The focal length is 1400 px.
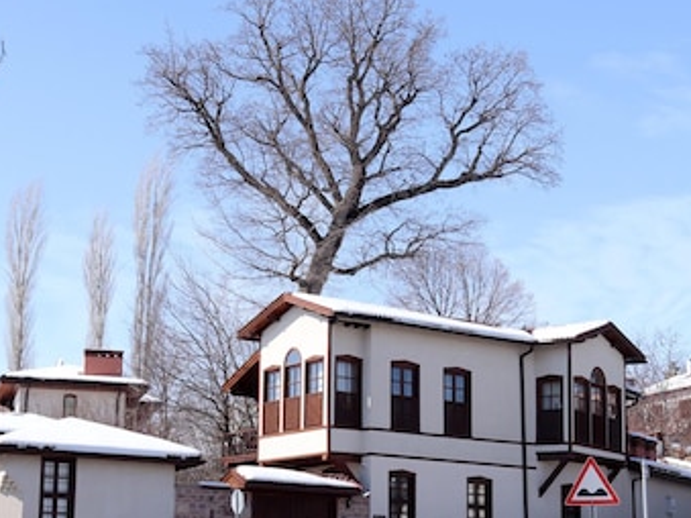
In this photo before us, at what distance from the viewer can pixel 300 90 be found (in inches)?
1887

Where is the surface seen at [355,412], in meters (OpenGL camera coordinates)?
(0.26, -3.98, -36.12)

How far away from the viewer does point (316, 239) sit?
156 feet

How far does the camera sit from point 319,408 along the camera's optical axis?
3618 cm

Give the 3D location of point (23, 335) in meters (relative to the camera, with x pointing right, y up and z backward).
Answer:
(-12.67, -3.01, -55.47)

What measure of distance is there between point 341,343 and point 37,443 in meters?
8.72

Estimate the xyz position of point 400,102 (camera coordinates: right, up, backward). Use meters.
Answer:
(1.86, 5.27, -47.44)

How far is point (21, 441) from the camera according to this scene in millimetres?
30877

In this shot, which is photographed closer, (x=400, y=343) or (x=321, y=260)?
(x=400, y=343)

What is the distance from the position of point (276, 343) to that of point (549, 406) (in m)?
7.90

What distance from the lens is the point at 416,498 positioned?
1418 inches

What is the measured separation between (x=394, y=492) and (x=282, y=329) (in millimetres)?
5638

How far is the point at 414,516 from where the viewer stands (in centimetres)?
3595

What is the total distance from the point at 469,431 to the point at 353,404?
3.70 meters

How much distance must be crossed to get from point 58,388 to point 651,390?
114 ft

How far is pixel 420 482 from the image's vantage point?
119 feet

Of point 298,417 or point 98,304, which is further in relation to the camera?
point 98,304

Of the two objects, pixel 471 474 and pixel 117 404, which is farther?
pixel 117 404

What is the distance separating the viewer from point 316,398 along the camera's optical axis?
36377mm

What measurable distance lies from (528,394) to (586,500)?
21374mm

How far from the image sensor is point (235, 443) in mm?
49891
